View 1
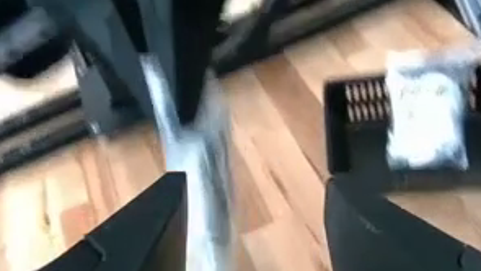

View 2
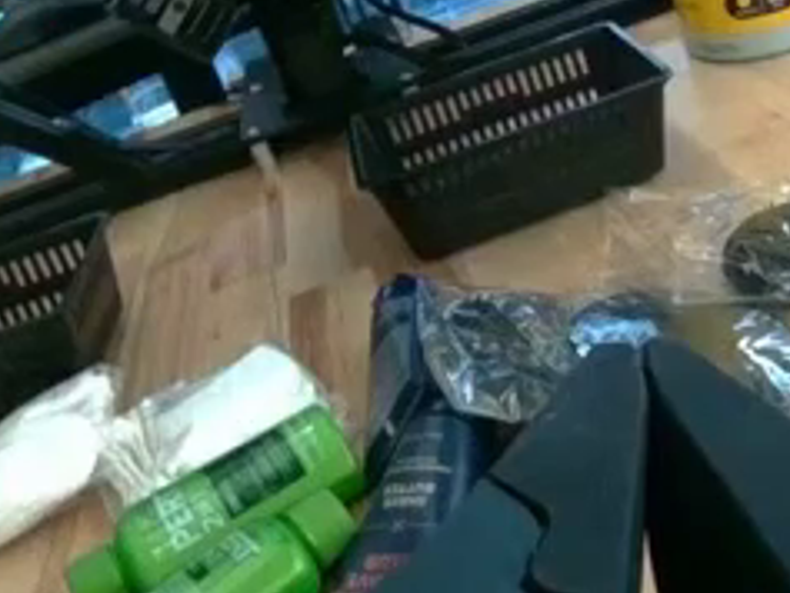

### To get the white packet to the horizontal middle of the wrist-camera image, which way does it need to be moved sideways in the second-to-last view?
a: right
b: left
b

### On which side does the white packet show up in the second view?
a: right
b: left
b

